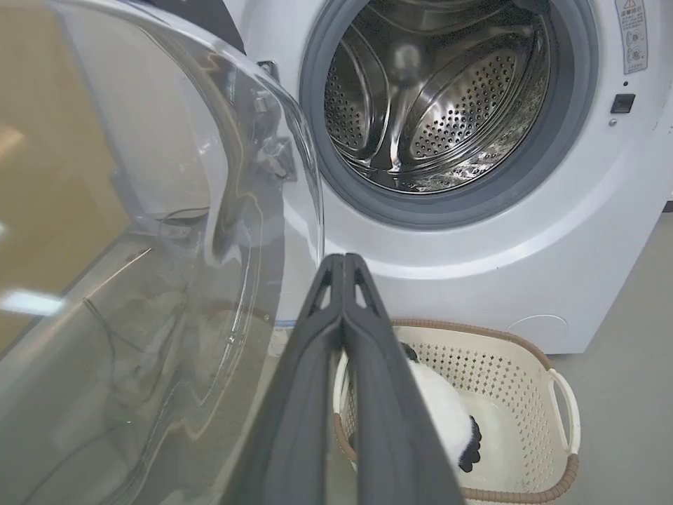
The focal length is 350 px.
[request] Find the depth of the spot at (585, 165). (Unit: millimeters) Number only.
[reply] 420
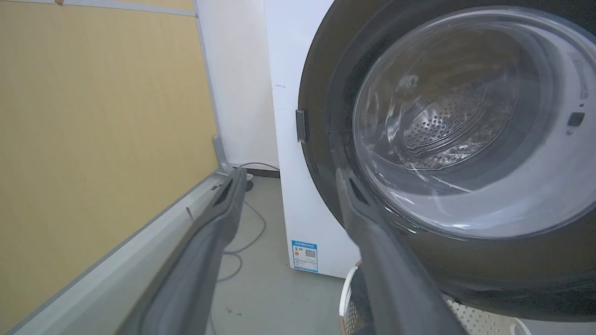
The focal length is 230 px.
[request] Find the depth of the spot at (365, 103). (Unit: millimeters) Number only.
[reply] 420
